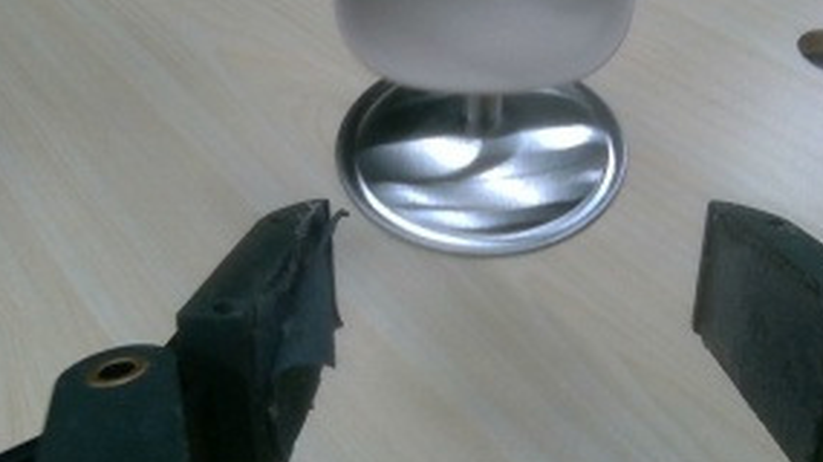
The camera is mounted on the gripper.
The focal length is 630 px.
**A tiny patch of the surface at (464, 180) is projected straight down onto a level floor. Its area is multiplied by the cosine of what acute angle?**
6 deg

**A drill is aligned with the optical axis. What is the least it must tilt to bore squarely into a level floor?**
38 deg

